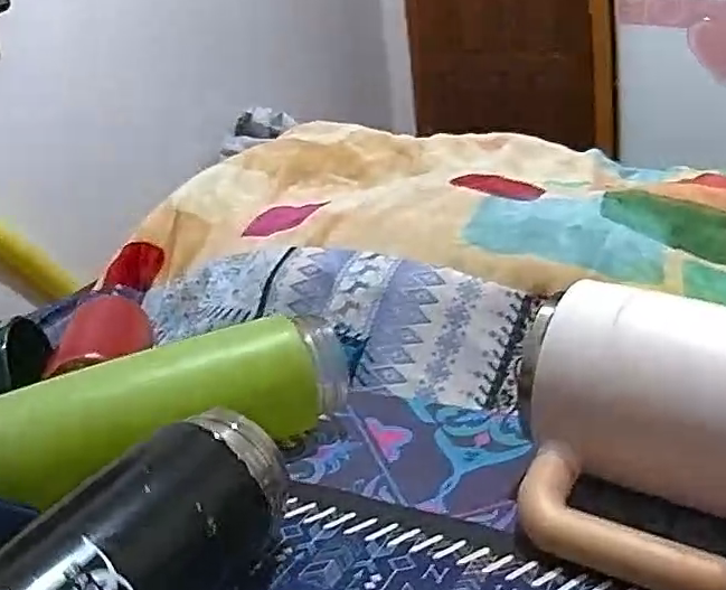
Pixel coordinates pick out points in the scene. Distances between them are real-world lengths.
Straight-line distance, the spot at pixel (376, 431) to the spot at pixel (272, 188): fifty-nine centimetres.
Straight-line distance, the spot at pixel (379, 359) to the spot at pixel (46, 128): one hundred twenty-six centimetres.
Straight-line distance, the spot at pixel (160, 583) to the spot at pixel (246, 267): fifty centimetres.
